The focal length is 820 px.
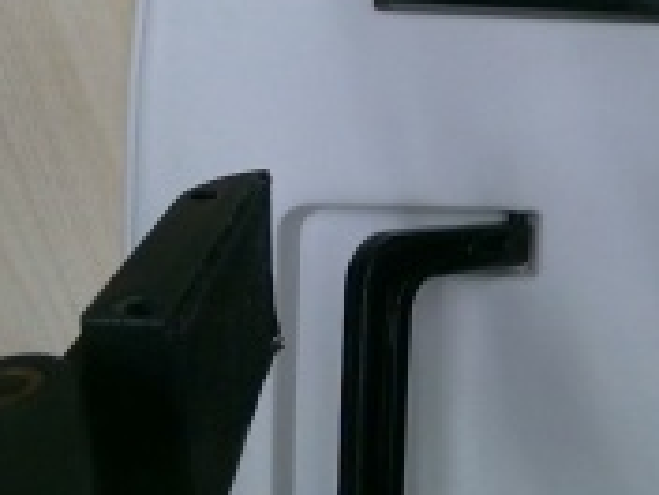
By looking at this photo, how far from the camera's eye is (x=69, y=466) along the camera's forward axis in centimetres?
6.2

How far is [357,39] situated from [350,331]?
0.06 meters

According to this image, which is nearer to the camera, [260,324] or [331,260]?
[260,324]

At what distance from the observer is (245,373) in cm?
9.1

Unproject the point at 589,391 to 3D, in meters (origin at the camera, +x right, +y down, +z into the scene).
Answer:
(0.060, 0.033, 0.186)

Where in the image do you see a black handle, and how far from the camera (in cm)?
(376,410), 16.8 cm

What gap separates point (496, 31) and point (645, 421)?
0.10 metres

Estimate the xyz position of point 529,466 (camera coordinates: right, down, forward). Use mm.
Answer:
(46, 50, 188)

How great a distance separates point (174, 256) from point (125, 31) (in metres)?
0.14

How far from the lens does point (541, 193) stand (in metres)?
0.18

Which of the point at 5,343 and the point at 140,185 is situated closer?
the point at 140,185

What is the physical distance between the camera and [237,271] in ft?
0.29

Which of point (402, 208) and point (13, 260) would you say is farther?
point (13, 260)

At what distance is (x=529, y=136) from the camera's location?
177mm

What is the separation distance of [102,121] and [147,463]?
0.490 feet

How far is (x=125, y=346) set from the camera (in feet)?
0.24

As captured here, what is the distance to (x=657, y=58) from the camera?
0.17m

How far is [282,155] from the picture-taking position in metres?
0.18
